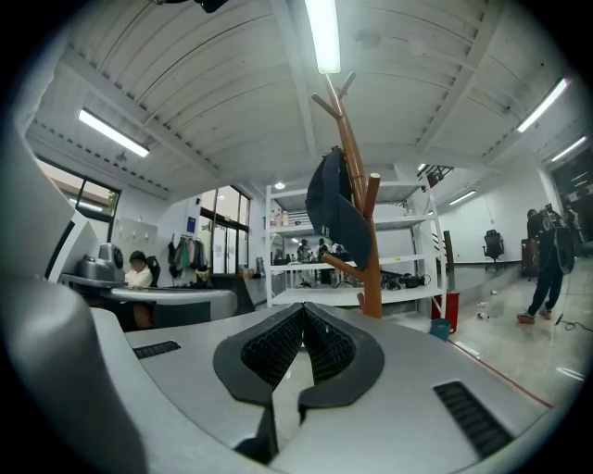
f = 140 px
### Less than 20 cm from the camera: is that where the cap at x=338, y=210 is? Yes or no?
no

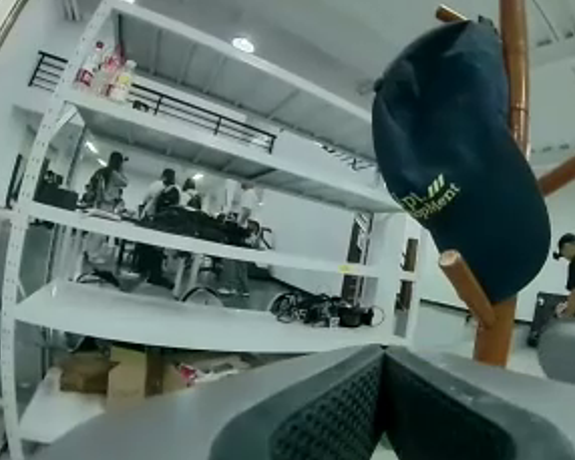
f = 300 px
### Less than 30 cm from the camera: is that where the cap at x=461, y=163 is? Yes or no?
yes

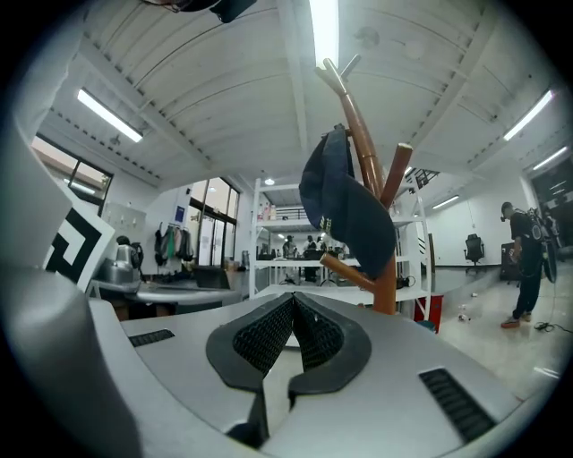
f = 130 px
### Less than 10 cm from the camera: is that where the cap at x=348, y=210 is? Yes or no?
no

